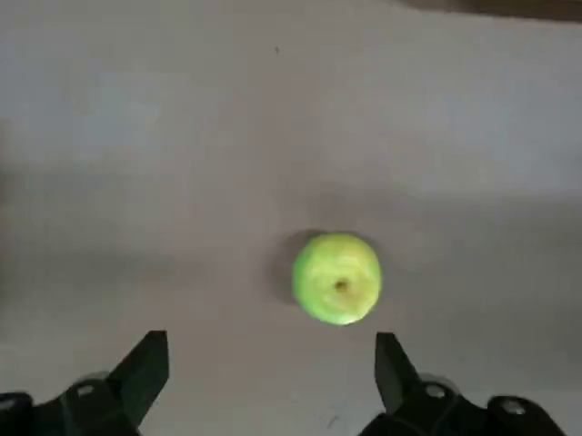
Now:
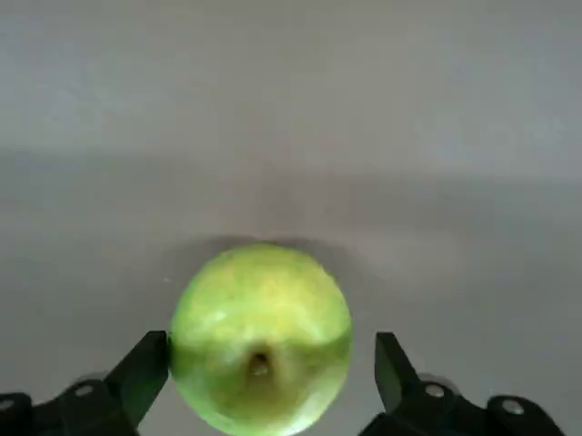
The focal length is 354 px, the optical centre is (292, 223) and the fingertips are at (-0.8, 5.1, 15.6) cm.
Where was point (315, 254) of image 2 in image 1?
[362, 238]
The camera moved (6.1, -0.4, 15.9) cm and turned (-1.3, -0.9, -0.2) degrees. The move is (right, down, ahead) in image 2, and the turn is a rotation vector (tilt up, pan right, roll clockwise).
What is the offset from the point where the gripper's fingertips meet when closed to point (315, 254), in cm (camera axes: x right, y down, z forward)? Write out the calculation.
Same point in image 1: (362, 238)
Lens distortion: small
Corrected for the turn = (362, 238) rotated by (1.3, 0.9, 0.2) degrees = (368, 230)
Shift in x = 368 - 315 = 53 px
Pixels from centre = 368 - 292 = 76 px
Depth = (focal length * move right - pixels from centre * move ahead) / shift = (354 * 6.1 - 76 * 15.9) / 53 = (2159.4 - 1208.4) / 53 = 951 / 53 = 17.9 cm
Right of the camera = (x - centre x) * depth / focal length = (315 - 292) * 17.9 / 354 = 1.2 cm
Down from the camera = (y - centre y) * depth / focal length = (254 - 223) * 17.9 / 354 = 1.6 cm
From the fingertips = (right, down, depth) - fingertips = (1.2, 1.6, 17.9) - (-0.8, 5.1, 15.6) = (2.0, -3.5, 2.3) cm
Is that point where the fingertips would close? no
